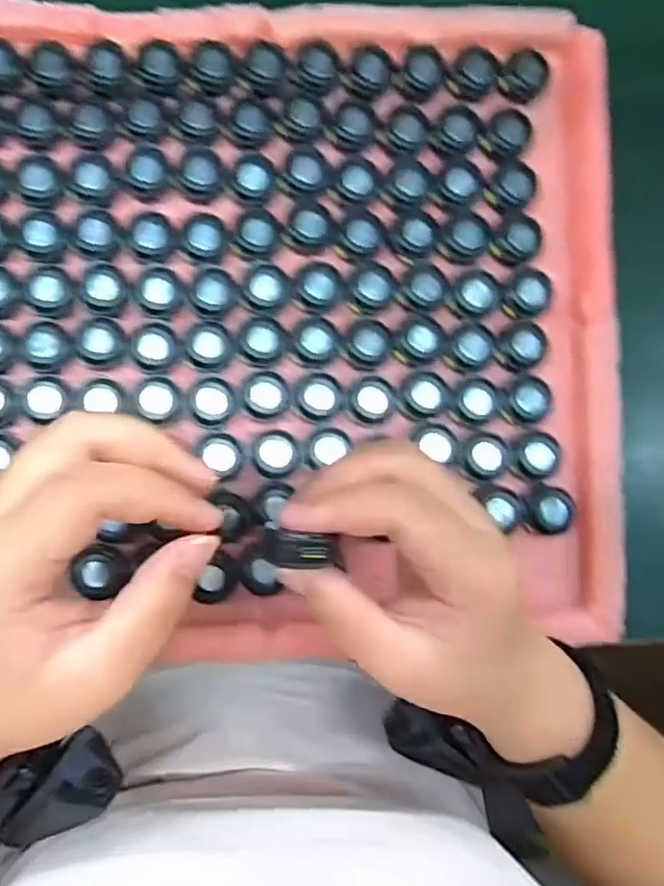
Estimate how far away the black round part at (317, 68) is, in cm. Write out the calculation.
Opposite edges: (319, 41), (319, 95)
Actual size ≈ 3.1 cm
Size in pixels = 95 − 41 = 54 px
Focal length ≈ 620 px
Depth = focal length × actual size ÷ size in pixels = 620 × 3.1 ÷ 54 = 35.6 cm
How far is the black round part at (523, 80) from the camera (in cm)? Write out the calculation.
Opposite edges: (523, 49), (523, 104)
Actual size ≈ 3.3 cm
Size in pixels = 104 − 49 = 55 px
Depth = focal length × actual size ÷ size in pixels = 620 × 3.3 ÷ 55 = 37.2 cm
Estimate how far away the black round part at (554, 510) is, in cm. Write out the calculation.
Opposite edges: (548, 486), (548, 536)
Actual size ≈ 2.8 cm
Size in pixels = 536 − 486 = 50 px
Depth = focal length × actual size ÷ size in pixels = 620 × 2.8 ÷ 50 = 34.7 cm
